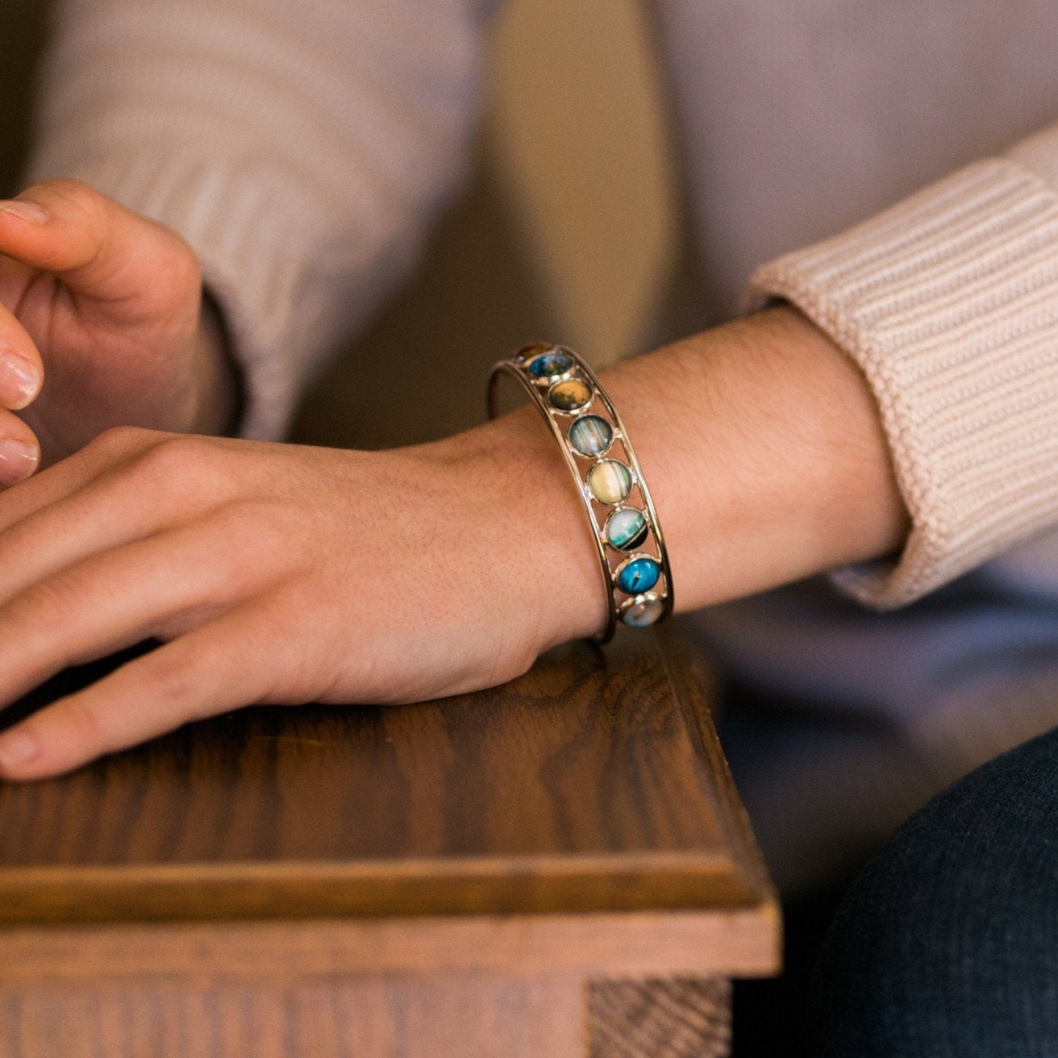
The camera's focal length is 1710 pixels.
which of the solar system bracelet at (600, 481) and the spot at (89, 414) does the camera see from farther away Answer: the spot at (89, 414)
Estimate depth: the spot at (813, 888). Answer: about 43.1 cm
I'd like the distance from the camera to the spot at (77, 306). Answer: about 40.7 cm
